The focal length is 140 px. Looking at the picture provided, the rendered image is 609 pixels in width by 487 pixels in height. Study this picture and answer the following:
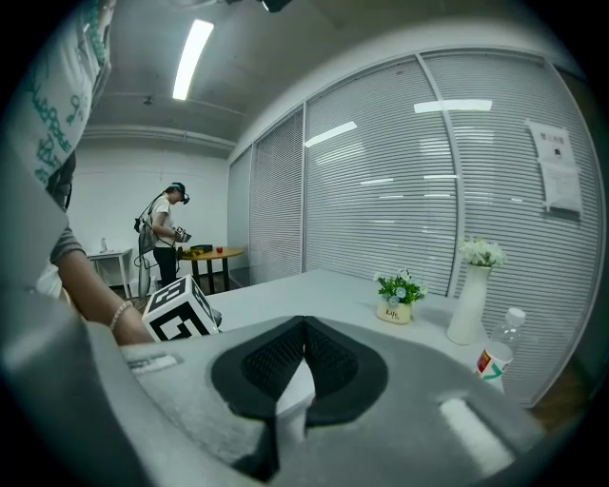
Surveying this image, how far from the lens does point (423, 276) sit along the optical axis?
681 millimetres

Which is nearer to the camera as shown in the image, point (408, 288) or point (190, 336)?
point (190, 336)

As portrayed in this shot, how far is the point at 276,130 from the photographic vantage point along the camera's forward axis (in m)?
1.575

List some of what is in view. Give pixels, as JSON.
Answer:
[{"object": "person", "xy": [167, 234]}]

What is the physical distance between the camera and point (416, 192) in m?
0.689

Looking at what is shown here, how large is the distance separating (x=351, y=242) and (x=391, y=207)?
0.355 metres

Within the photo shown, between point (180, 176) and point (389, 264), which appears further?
point (180, 176)

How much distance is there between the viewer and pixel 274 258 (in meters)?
1.662

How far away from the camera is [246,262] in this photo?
221.7 centimetres

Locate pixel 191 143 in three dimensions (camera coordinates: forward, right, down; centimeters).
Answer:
(226.2, -249.7, -217.9)

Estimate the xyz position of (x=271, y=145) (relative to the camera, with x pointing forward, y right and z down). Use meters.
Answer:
(1.646, -0.452, -1.282)

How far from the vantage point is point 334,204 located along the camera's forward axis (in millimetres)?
1082

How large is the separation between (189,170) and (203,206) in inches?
33.36

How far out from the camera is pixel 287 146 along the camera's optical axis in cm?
142.6

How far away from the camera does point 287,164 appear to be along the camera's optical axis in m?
1.434

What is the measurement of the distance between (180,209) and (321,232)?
2.910 metres

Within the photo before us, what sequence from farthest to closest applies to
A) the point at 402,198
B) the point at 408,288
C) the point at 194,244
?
1. the point at 194,244
2. the point at 402,198
3. the point at 408,288

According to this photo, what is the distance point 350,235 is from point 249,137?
242.9cm
